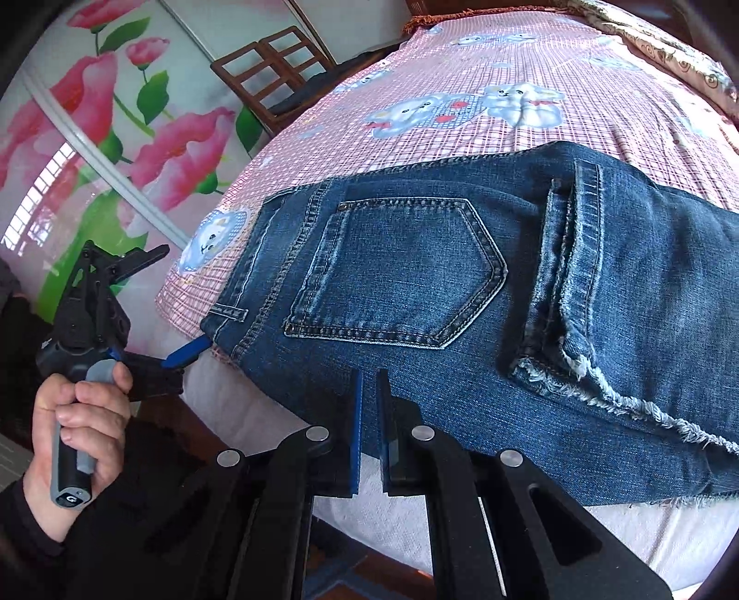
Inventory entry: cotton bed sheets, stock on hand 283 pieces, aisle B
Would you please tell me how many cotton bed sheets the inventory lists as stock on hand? The inventory lists 283 pieces of cotton bed sheets on hand.
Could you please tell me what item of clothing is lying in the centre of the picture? Denim jeans or shorts
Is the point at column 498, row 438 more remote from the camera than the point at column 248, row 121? no
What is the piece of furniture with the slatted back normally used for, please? Sitting on
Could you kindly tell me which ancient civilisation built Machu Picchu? Machu Picchu was built by the Inca civilisation in the 15th century.
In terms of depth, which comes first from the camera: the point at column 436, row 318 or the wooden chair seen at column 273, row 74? the point at column 436, row 318
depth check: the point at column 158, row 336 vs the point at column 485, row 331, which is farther the point at column 158, row 336
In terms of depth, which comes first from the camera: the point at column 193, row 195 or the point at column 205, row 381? the point at column 205, row 381
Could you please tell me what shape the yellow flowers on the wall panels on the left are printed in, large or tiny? The flowers on the panels are pink rather than yellow, and they are large.
